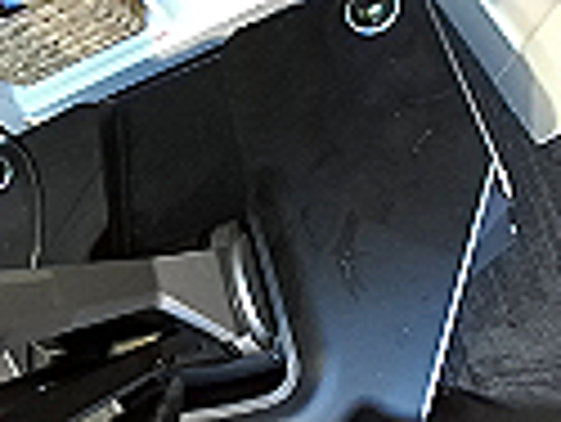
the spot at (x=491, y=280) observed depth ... 63.1 cm
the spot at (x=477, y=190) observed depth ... 37.9 cm
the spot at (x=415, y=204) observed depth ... 38.9 cm
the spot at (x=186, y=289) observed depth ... 27.2 cm
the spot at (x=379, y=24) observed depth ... 42.6 cm
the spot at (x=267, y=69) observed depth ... 45.9 cm
